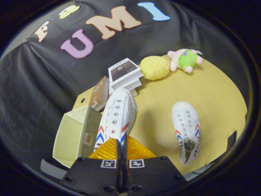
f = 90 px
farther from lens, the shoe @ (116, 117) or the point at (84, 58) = point at (84, 58)
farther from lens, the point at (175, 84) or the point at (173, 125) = point at (175, 84)
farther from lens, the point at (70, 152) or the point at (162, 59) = point at (162, 59)
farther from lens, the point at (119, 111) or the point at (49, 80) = point at (49, 80)
